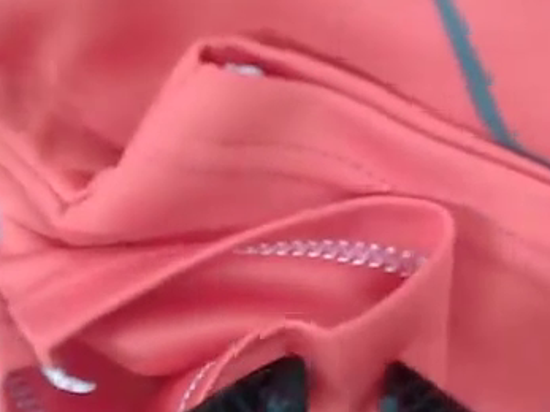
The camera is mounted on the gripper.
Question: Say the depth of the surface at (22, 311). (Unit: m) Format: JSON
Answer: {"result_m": 0.120}

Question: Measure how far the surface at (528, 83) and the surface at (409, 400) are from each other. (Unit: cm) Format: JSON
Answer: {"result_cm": 5.4}

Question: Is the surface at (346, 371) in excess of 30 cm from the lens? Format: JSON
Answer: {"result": false}

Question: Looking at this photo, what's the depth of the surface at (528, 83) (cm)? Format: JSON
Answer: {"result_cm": 10.7}

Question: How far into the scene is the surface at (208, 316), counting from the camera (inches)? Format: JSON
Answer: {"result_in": 5.0}

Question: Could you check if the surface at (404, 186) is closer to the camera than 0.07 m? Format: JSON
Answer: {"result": false}

